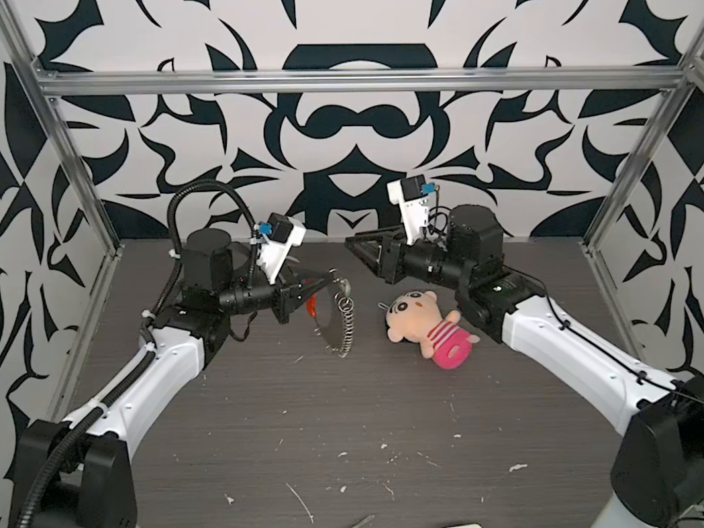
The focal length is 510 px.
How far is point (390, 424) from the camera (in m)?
0.941
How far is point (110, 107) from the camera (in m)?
1.010
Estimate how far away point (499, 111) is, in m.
1.036
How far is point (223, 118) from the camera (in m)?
1.042
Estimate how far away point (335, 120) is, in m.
1.051
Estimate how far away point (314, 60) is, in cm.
95.1
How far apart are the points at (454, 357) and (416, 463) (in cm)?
21.0
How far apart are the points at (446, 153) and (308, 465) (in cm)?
71.7
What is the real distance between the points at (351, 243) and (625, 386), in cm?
40.8
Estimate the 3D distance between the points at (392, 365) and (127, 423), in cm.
61.2
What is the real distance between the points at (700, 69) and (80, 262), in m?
1.274
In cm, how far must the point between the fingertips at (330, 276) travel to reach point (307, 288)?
4.1
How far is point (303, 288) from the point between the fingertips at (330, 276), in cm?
4.6
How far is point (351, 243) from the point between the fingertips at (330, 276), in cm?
6.1
